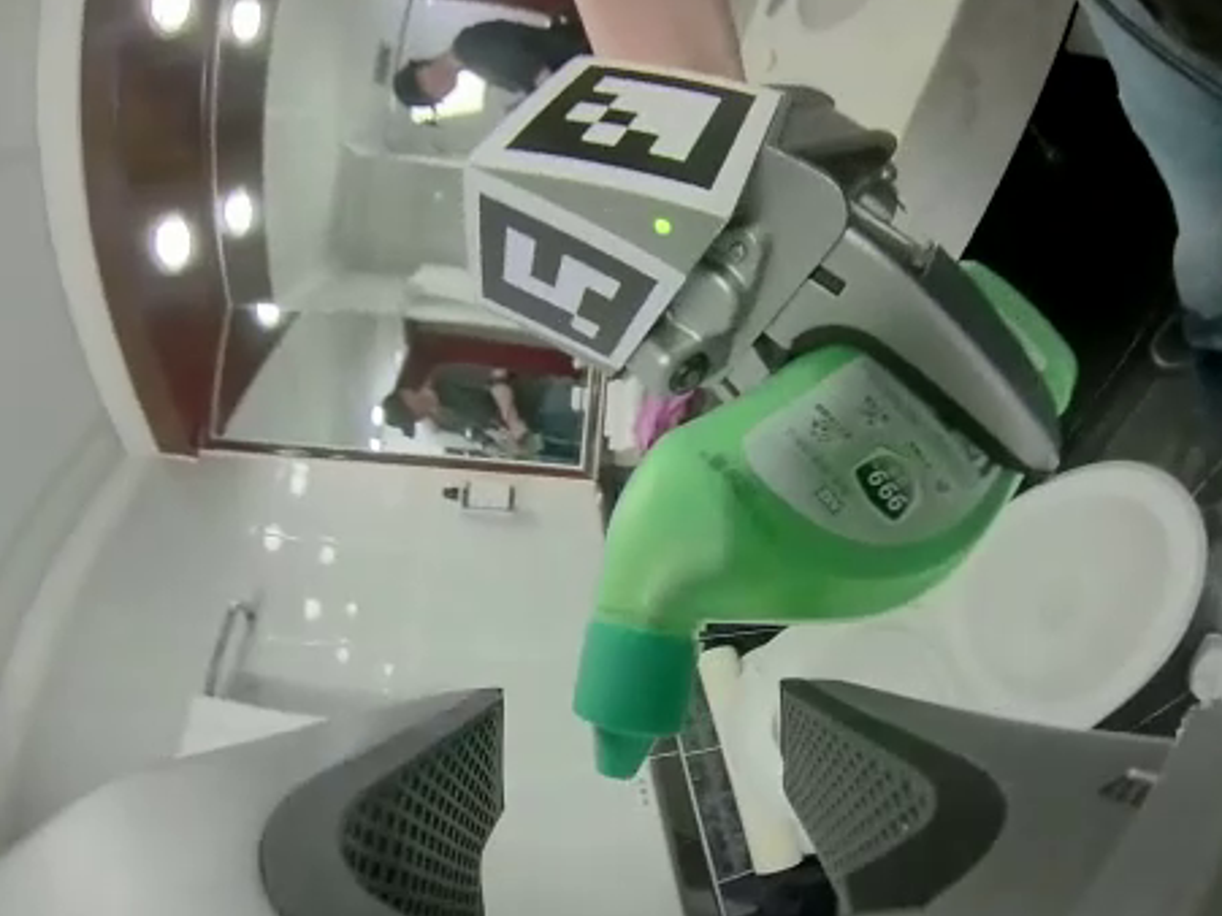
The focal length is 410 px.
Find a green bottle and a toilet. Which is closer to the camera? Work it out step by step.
Green bottle: at (825, 494), depth: about 11.3 cm
Toilet: at (993, 640), depth: about 60.7 cm
Depths: 11.3 < 60.7
Closer: green bottle
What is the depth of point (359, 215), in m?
1.71
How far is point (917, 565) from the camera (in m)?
0.11
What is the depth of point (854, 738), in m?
0.06
